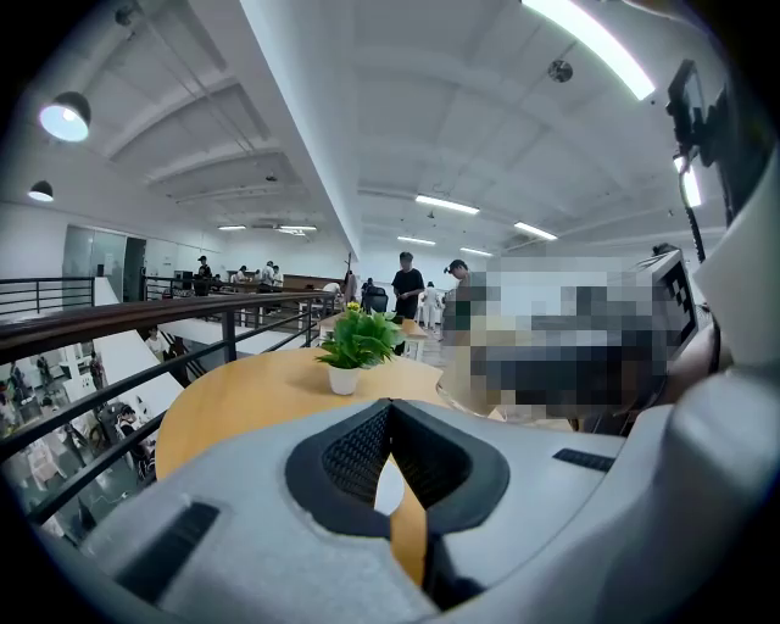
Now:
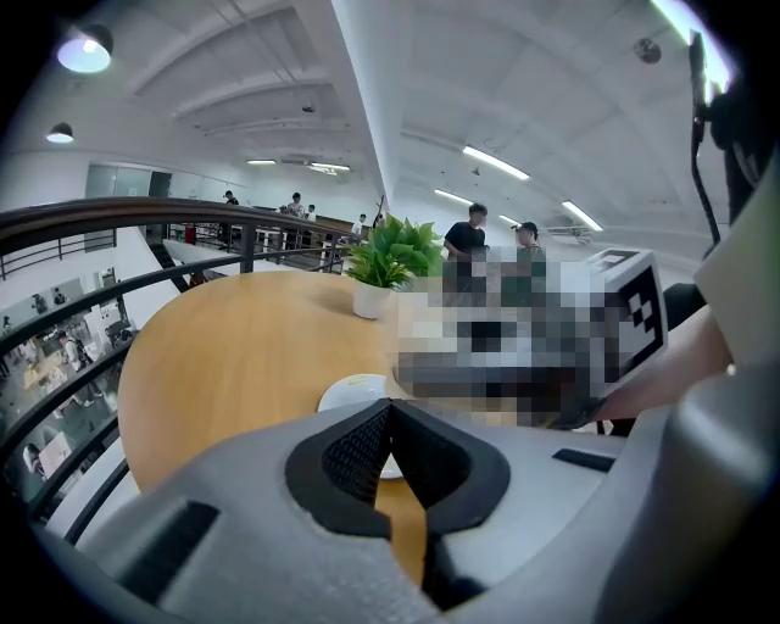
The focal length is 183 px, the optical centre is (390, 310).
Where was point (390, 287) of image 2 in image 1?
[358, 366]
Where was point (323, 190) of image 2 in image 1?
[293, 250]
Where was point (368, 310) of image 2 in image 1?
[343, 388]
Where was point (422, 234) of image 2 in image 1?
[376, 320]
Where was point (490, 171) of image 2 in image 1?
[443, 212]
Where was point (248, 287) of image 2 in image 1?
[236, 377]
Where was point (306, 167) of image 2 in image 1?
[275, 230]
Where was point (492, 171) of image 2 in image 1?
[445, 212]
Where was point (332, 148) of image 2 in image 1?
[297, 210]
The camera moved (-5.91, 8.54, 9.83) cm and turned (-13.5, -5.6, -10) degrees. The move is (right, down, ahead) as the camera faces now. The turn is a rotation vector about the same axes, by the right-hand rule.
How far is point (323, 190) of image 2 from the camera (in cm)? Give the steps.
Match in image 1: (293, 250)
Lens distortion: too large to triangulate
Depth by eye ~ 494.9 cm
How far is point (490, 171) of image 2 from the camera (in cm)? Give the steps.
Match in image 1: (443, 212)
Lens distortion: too large to triangulate
Depth by eye ~ 334.0 cm
